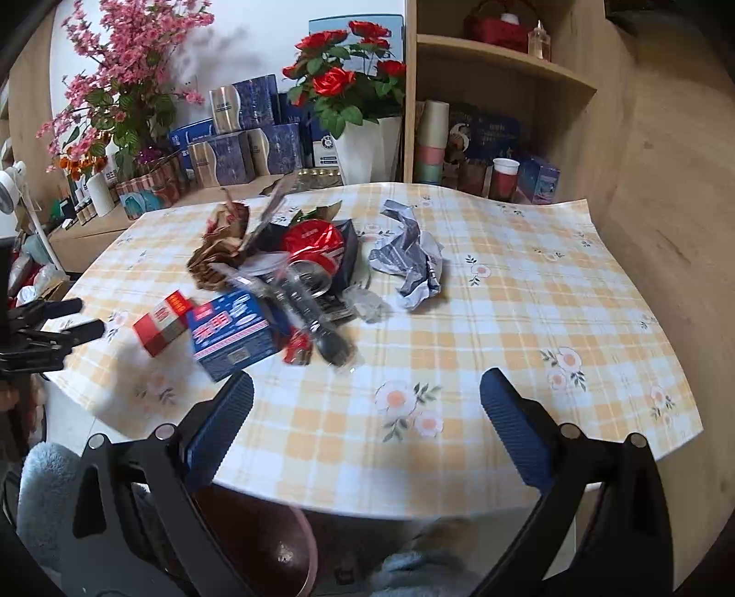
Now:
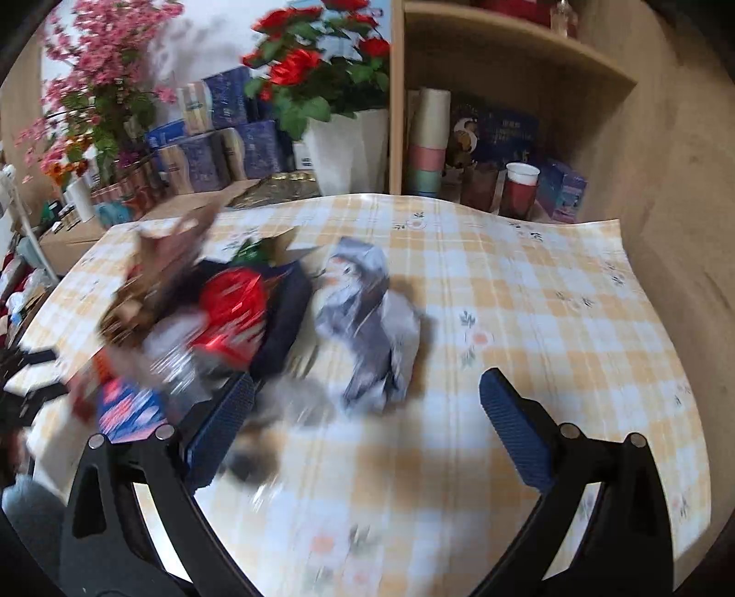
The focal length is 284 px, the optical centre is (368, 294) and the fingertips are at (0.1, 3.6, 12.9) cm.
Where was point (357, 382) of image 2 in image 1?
[410, 281]
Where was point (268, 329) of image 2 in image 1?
[343, 255]
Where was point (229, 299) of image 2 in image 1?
[309, 238]
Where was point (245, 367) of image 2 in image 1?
[331, 277]
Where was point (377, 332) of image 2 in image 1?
[417, 254]
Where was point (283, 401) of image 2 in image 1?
[355, 301]
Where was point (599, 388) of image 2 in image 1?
[572, 305]
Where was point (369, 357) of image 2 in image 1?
[416, 266]
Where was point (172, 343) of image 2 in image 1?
[266, 267]
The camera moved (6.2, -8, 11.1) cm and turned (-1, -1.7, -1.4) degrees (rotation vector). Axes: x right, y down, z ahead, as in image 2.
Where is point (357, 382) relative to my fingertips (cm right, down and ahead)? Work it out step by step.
In image 1: (410, 281)
Lens distortion: small
Without the rotation = (410, 281) rotated by (1, 1.7, 1.4) degrees = (419, 277)
Parallax in y = 277 − 382 = -105 px
Pixels from centre = 277 − 294 = -17 px
Depth = (focal length × move down − pixels from centre × move ahead) / parallax = (284 × (-8) − (-17) × 11.1) / (-105) = (-2272 − (-188.7)) / (-105) = -2083.3 / (-105) = 19.8 cm
Right of the camera ≈ -0.8 cm
Down from the camera ≈ 6.3 cm
From the fingertips = (right, down, depth) − fingertips = (-0.8, 6.3, 19.8) − (0.1, 3.6, 12.9) = (-0.9, 2.7, 6.9) cm
Between the fingers? no
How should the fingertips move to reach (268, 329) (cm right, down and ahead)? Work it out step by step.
In image 1: (343, 255)
Lens distortion: small
Without the rotation = (343, 255) rotated by (1, 1.7, 1.4) degrees = (352, 250)
Parallax in x = 352 − 268 = 84 px
Pixels from centre = 352 − 368 = -16 px
Depth = (focal length × move right − pixels from centre × move ahead) / parallax = (284 × 6.2 − (-16) × 11.1) / 84 = (1760.8 − (-177.6)) / 84 = 1938.4 / 84 = 23.1 cm
Right of the camera ≈ -8.5 cm
Down from the camera ≈ 3.0 cm
From the fingertips = (right, down, depth) − fingertips = (-8.5, 3.0, 23.1) − (0.1, 3.6, 12.9) = (-8.6, -0.6, 10.2) cm
Between the fingers? no
